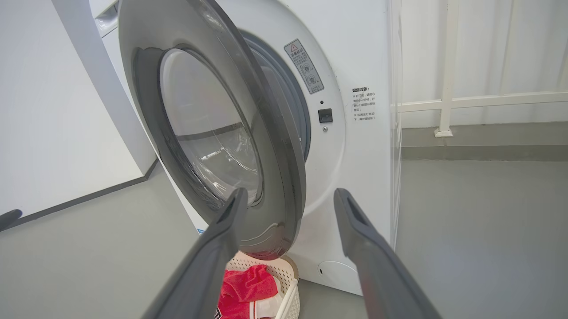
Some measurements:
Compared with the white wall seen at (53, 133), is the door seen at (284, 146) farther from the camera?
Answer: No.
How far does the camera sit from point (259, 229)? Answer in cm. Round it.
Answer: ~33cm.
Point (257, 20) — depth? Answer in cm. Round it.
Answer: ~32cm.
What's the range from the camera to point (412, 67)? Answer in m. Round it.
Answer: ~0.92m.
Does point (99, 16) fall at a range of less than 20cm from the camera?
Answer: No.
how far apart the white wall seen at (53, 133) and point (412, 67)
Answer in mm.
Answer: ~2057mm.
